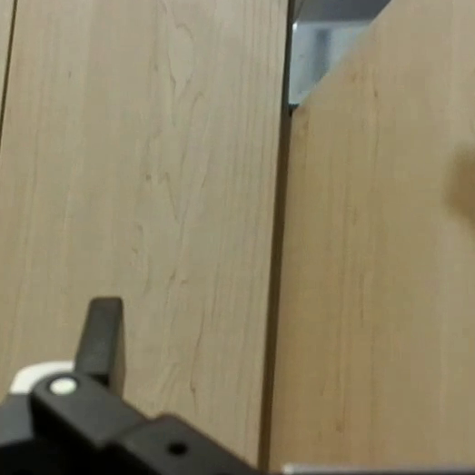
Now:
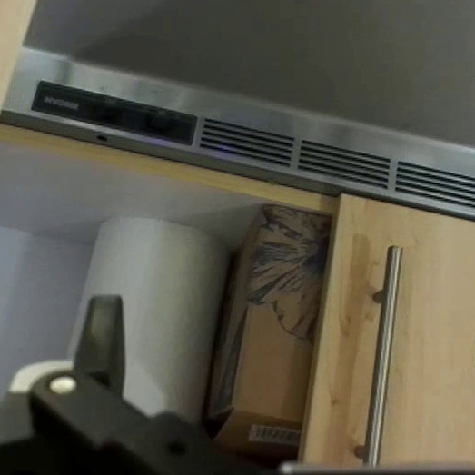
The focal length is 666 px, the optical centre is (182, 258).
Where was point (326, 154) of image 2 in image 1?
out of view
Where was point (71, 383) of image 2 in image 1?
on the gripper
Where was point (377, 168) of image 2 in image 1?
out of view
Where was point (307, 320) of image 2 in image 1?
out of view
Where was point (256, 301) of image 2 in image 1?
out of view
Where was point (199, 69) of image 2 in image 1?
out of view
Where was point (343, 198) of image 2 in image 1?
out of view
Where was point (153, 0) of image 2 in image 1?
out of view
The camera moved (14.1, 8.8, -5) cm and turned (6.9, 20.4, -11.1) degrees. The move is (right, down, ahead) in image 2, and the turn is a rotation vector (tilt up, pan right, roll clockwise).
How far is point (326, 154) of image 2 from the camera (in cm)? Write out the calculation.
Same point in image 1: out of view, so can't triangulate
Depth by eye ≈ 60.6 cm
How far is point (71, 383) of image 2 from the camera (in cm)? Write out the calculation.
Same point in image 1: it moves with the camera, so can't triangulate
Depth by eye ≈ 11.5 cm
